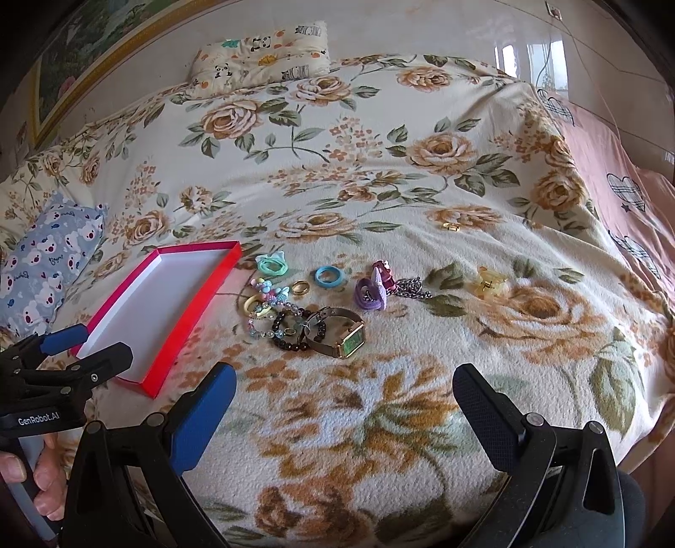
Who is nearer to the camera, point (270, 261) or point (177, 441)?
Options: point (270, 261) | point (177, 441)
-> point (177, 441)
Report the depth value at point (158, 339).
Options: 6.4 in | 18.0 in | 10.7 in
-> 10.7 in
Which is more close to camera, point (384, 353) or point (184, 344)?
Options: point (384, 353) | point (184, 344)
-> point (384, 353)
What is the depth value of point (283, 188)?
Options: 2.6 in | 24.6 in | 5.5 in | 11.7 in
-> 24.6 in
Please compute the straight-line distance between point (384, 353) and point (177, 441).
Options: 4.7 in | 7.3 in | 17.5 in | 11.3 in
-> 7.3 in
From where this photo was taken, how far away is point (319, 116)?
Options: 22.5 in | 34.8 in | 83.4 in | 53.9 in
-> 22.5 in
